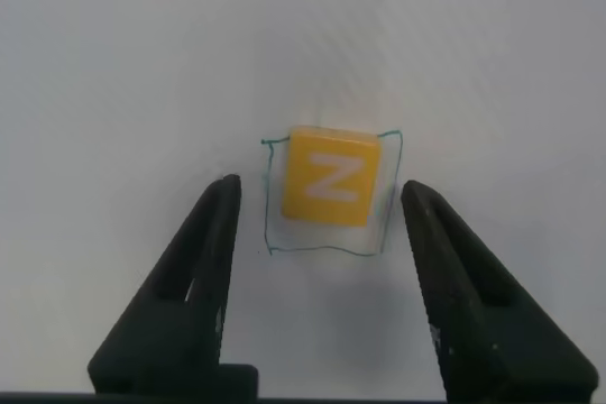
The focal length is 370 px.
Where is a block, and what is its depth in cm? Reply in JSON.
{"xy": [333, 156], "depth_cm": 12.6}
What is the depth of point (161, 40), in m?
0.123
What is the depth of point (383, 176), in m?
0.139
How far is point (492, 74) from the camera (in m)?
0.124
